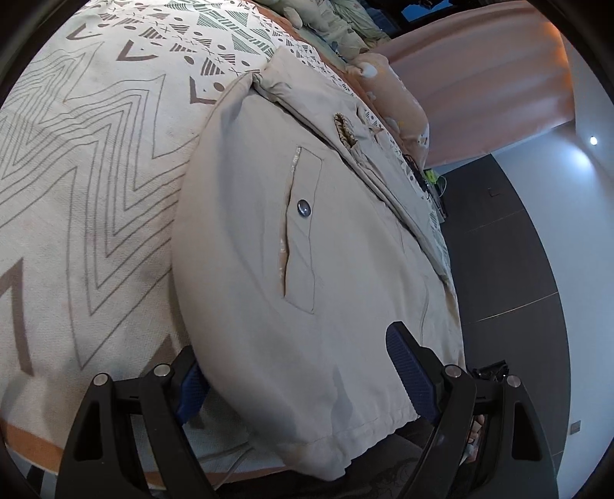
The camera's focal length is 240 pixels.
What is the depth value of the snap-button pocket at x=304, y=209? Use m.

0.192 metres.

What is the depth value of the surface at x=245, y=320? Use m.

0.099 metres.

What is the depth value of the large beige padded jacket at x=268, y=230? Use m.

0.156 metres.

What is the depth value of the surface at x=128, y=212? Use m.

0.090 metres.

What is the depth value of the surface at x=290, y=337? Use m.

0.129 metres.

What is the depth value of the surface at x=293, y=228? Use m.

0.175 metres.

